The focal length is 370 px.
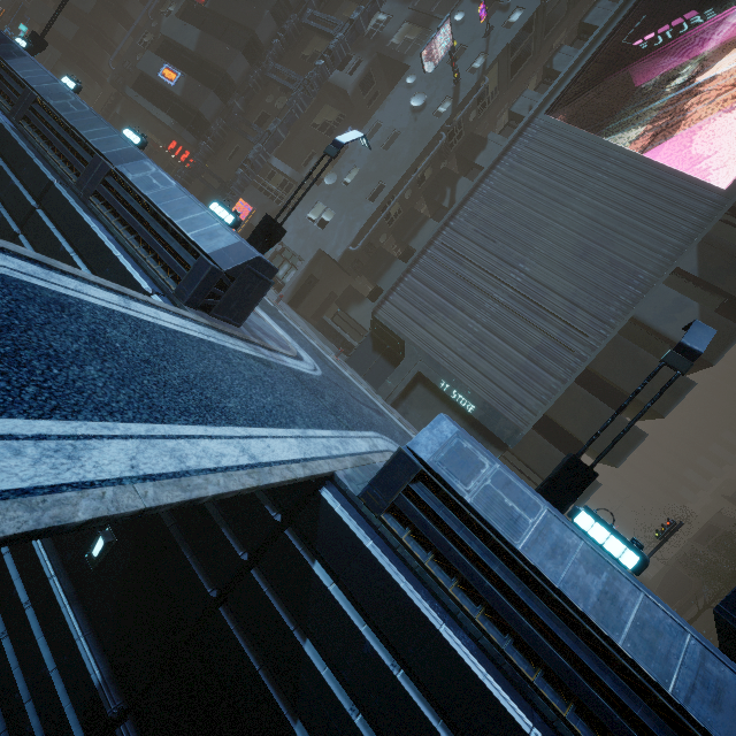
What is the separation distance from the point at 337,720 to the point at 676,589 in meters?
43.4

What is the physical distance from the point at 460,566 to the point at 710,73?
4270 centimetres

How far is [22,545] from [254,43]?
30.0 meters

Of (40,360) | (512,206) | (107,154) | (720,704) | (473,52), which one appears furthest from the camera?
(473,52)

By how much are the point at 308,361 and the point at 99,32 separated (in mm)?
47586

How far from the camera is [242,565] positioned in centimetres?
653

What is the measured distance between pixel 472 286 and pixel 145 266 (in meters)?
13.2

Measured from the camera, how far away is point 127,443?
144 inches

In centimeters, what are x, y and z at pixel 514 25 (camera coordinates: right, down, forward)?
(815, -1902, 2045)

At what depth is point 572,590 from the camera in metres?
5.24

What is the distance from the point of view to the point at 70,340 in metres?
4.43

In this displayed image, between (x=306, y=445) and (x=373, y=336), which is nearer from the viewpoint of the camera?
(x=306, y=445)

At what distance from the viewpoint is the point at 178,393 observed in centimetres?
514

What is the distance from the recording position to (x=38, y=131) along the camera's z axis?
41.6ft

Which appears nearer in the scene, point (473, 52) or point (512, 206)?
point (512, 206)

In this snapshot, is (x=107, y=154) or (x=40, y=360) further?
(x=107, y=154)

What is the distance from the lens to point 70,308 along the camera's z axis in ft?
16.5

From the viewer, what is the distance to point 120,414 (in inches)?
155

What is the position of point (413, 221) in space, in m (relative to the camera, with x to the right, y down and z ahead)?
(2.74, -8.85, 22.20)

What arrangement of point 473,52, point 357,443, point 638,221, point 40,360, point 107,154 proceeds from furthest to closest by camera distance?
point 473,52, point 638,221, point 107,154, point 357,443, point 40,360

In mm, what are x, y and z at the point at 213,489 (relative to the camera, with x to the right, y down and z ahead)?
(-1656, 1299, 3939)

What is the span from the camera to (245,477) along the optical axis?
14.9 feet

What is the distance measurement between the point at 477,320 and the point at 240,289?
11.1m
